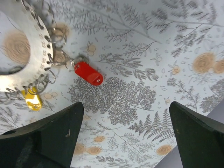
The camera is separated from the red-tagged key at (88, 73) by 9.1 in.
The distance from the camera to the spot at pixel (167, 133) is 13.3 in.
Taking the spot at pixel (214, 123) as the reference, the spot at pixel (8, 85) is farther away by 5.8 in.
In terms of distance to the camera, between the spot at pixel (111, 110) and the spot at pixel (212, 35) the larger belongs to the spot at pixel (111, 110).
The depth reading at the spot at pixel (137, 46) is 8.8 in.
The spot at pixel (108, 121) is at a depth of 11.6 in.
